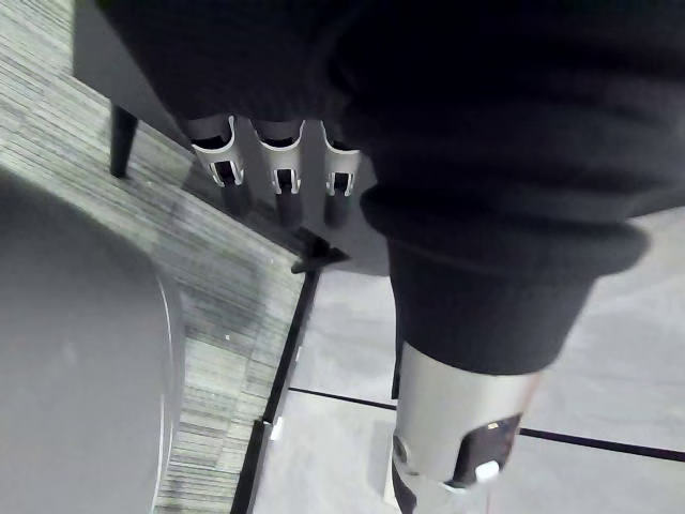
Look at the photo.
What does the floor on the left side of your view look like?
It is covered in a grey, streaky, carpet-like surface.
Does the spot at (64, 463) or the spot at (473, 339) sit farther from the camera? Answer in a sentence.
It's the spot at (64, 463).
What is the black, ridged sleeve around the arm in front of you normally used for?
It is normally used to cover and protect the arm's moving parts.
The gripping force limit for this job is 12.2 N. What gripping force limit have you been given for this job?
The gripping force limit is 12.2 N.
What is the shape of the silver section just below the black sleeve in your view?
Roughly cylindrical
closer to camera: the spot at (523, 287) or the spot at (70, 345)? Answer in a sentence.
It's the spot at (523, 287).
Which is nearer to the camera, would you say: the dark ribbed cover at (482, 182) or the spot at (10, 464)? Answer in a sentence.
The dark ribbed cover at (482, 182) sits closer.
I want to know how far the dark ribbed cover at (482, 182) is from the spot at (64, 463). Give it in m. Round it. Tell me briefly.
Best guess: 0.19m.
